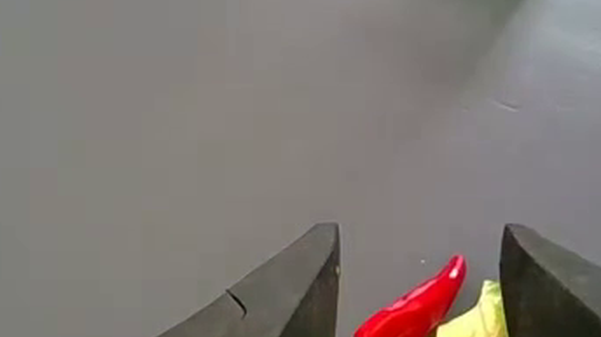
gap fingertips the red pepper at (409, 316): 0.083 m
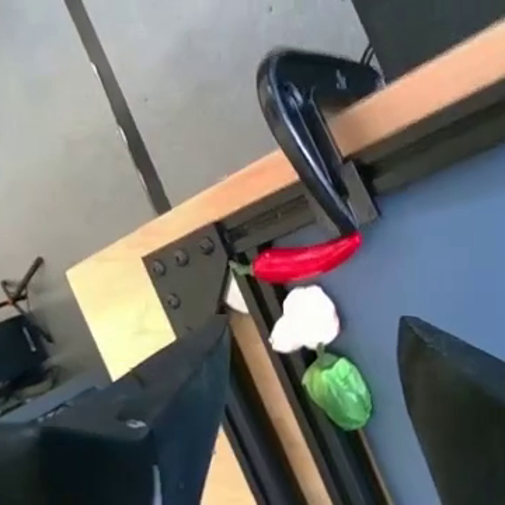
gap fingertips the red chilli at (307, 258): 0.088 m
